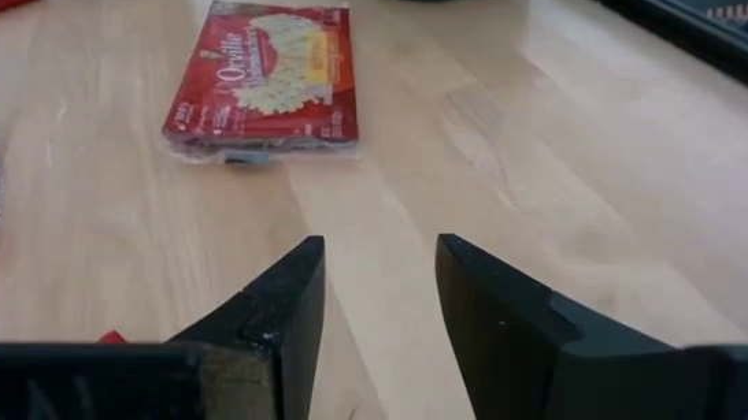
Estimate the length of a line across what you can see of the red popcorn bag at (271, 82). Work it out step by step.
Real span ≈ 10.2 cm
Edge pixels: (182, 82), (354, 82)
Span in pixels = 354 − 182 = 172 px
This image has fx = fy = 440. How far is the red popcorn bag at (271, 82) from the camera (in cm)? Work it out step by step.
Distance from the camera = focal length × real span / span in pixels = 440 × 10.2 / 172 = 26.1 cm
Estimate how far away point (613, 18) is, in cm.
35.2
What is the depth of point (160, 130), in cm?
25.3
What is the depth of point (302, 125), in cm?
24.2
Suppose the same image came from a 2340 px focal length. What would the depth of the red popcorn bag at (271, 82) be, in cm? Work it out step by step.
Distance from the camera = focal length × real span / span in pixels = 2340 × 10.2 / 172 = 138.8 cm
